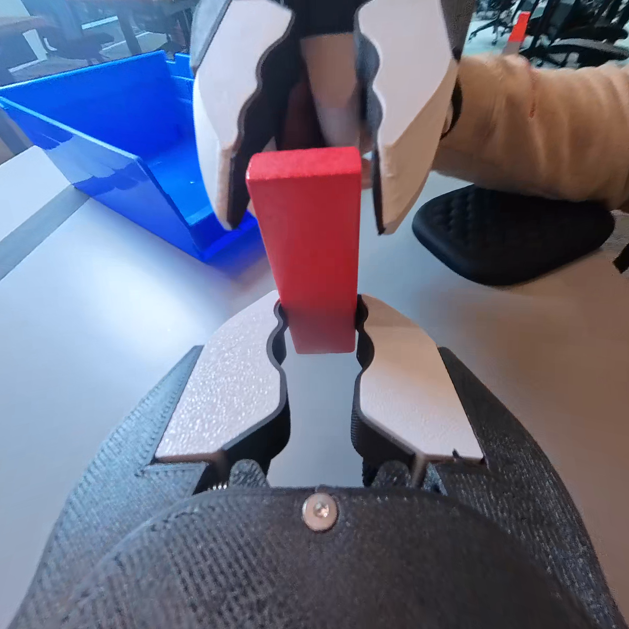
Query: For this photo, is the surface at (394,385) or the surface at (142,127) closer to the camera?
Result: The surface at (394,385).
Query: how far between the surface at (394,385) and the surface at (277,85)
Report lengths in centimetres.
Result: 11.4 centimeters.
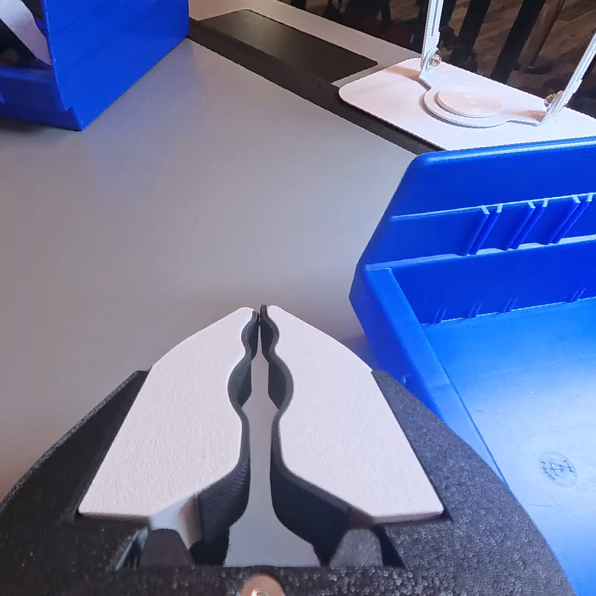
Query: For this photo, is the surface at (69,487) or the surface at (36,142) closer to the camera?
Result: The surface at (69,487).
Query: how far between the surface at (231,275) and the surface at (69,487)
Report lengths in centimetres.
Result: 19.6 centimeters.
